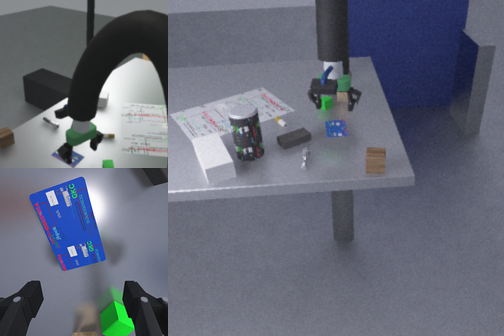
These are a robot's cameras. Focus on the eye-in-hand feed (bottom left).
Measured against the claw, the card located at <70, 223> lies left.
Relative to my fingers, the block located at <116, 321> is on my right.
Along the tool axis, the block located at <116, 321> sits beyond the tool tip by 0.6cm.
Projected onto the approach axis, the distance from the fingertips to the card located at <70, 223> comes to 3.3cm.
In the end effector frame, the vertical misalignment between the approach axis and the block located at <116, 321> is 5.0cm down.
